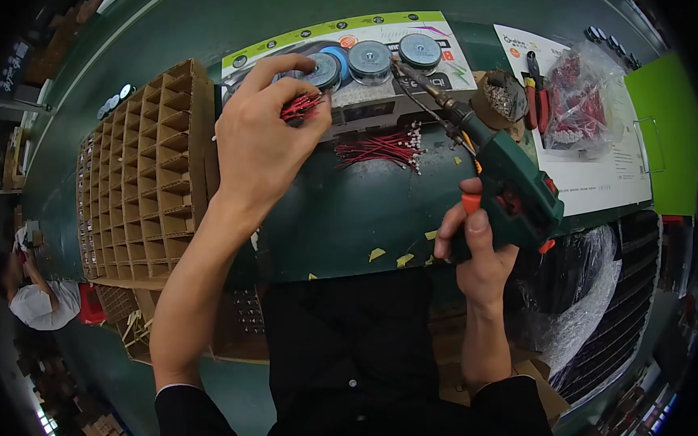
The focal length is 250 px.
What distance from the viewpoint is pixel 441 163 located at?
32.6cm

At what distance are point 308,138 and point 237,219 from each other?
0.090 m

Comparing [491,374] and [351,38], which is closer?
[351,38]

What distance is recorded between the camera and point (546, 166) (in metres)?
0.304

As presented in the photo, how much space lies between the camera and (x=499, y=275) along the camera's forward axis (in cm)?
19.7

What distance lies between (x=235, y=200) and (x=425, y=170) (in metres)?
0.252

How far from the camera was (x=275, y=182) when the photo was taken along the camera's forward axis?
0.613 ft

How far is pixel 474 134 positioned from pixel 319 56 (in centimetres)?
16.3

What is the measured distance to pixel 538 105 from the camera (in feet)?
0.981

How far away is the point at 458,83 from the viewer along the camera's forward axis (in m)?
0.216

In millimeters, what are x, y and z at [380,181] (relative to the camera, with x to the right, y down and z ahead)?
(43, -51, 334)

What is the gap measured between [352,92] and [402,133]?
0.108 meters

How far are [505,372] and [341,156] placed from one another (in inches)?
16.85

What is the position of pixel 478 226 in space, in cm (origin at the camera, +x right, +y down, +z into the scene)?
(10.2, 0.6, 17.5)

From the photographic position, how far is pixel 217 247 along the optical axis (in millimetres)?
189

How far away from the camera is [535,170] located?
13.6 centimetres

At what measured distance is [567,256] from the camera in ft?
1.659

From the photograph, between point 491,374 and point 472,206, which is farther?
point 491,374

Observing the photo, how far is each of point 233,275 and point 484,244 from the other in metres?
1.147

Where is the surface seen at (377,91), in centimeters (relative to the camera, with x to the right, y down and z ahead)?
(2.9, -12.9, 22.4)
